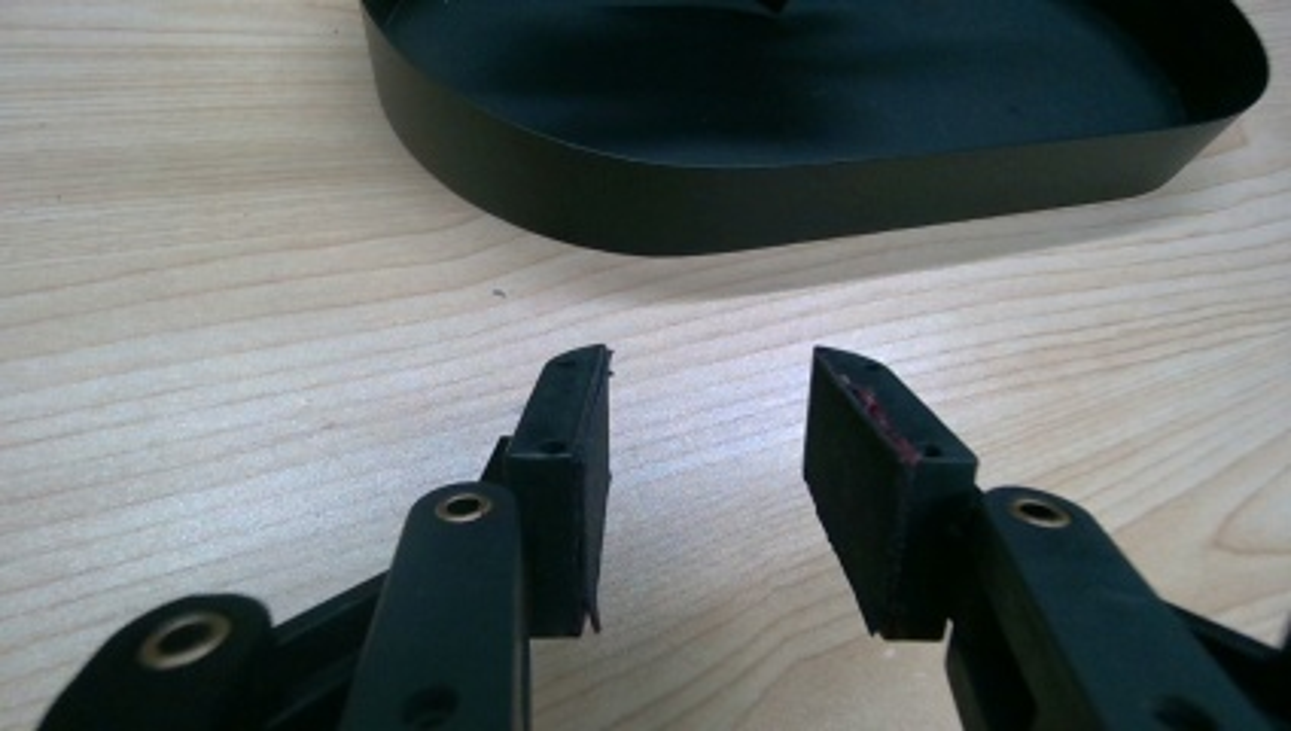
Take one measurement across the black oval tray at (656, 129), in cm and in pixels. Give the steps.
True span ~ 23.6 cm
Edge pixels: (397, 127), (1219, 127)
Span in the image = 1219 - 397 = 822 px
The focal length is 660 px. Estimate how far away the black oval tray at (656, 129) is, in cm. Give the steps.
Distance from the camera = focal length * true span / span in the image = 660 * 23.6 / 822 = 18.9 cm
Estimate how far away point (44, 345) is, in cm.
12.9
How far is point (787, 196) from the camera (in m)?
0.159
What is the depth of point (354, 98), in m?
0.181
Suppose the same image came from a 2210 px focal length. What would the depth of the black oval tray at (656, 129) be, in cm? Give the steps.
Distance from the camera = focal length * true span / span in the image = 2210 * 23.6 / 822 = 63.5 cm
